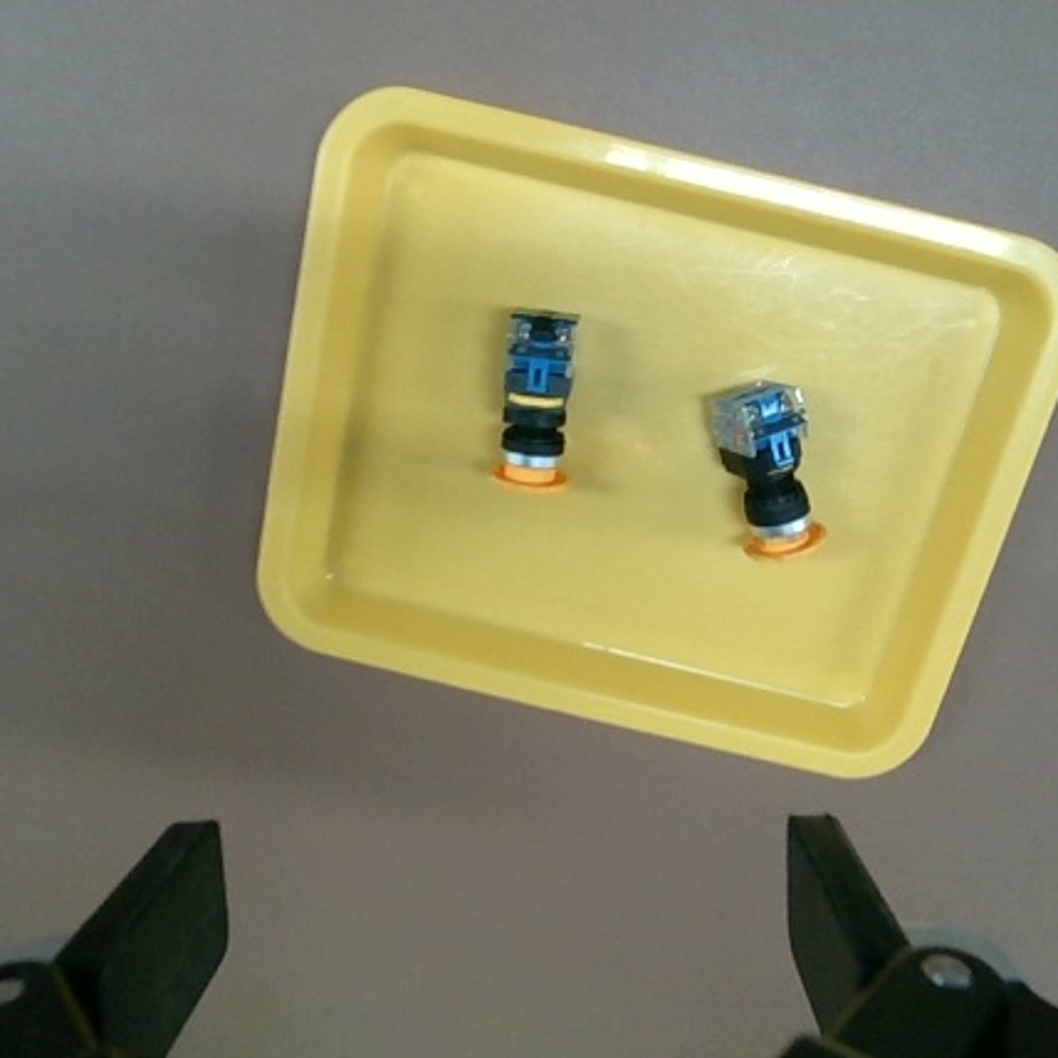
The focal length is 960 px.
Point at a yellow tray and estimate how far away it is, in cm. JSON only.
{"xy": [604, 599], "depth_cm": 47.8}
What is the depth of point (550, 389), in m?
0.416
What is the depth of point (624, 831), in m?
0.511
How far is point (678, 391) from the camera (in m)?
0.447
